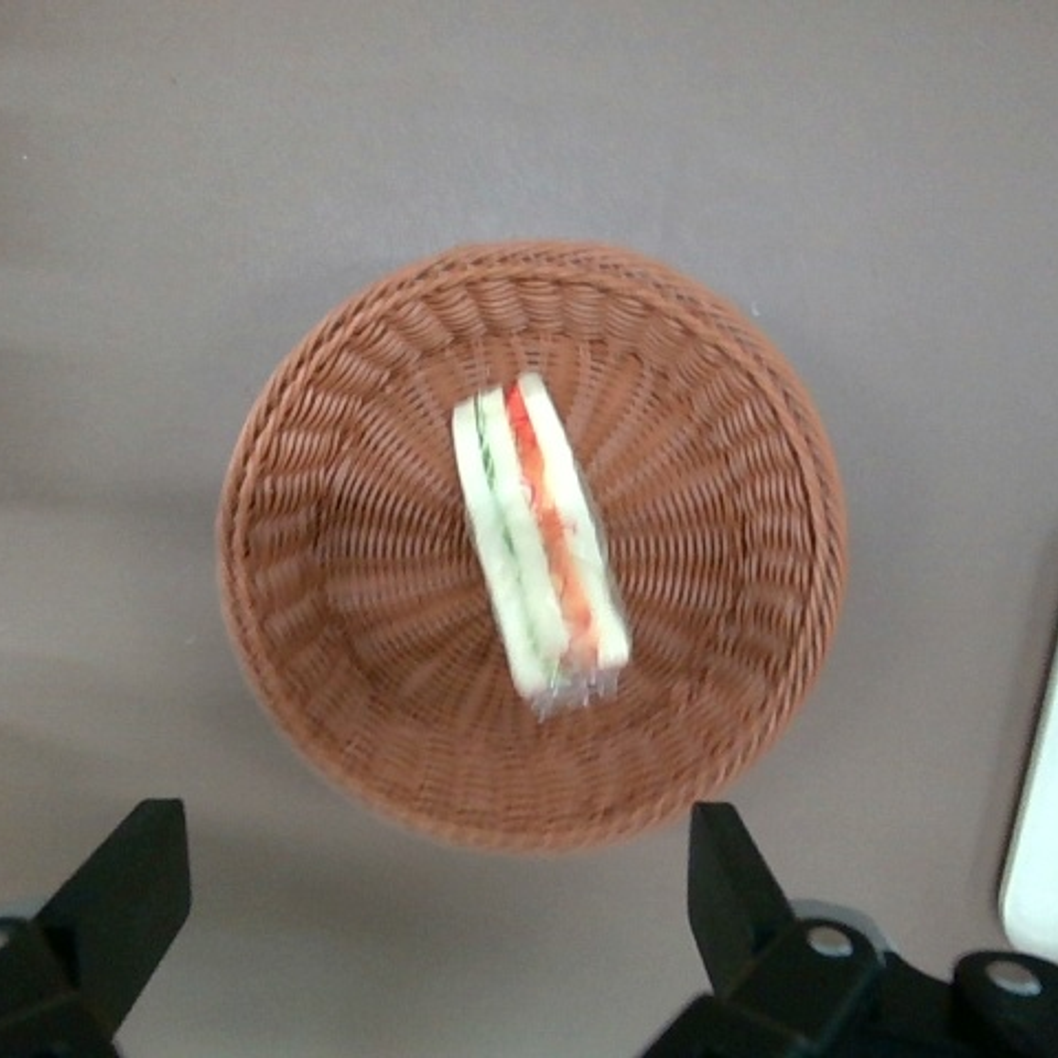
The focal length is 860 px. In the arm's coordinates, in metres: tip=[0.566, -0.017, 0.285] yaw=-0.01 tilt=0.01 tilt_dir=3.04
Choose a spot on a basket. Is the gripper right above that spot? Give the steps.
Basket: at (358, 616)
Going straight down, the gripper lands at: (482, 591)
Gap right in the image ≈ -0.069 m
Gap up in the image ≈ -0.033 m
Image right, in the arm's axes = (cos(yaw), sin(yaw)) = (cos(-0.01), sin(-0.01)) = (1.000, -0.010)
Image up, in the arm's axes = (-sin(yaw), cos(yaw)) = (0.010, 1.000)
Move = gap right * image right + gap up * image up = -0.069 * (1.000, -0.010) + (-0.033) * (0.010, 1.000) = (-0.069, -0.032) m
Goal = tip + move = (0.566, -0.017) + (-0.069, -0.032) = (0.497, -0.049) m
Distance to move = sqrt((-0.069)^2 + (-0.032)^2) = 0.076 m
Lined up (within 0.02 m)? 0.076 >= 0.02, so no
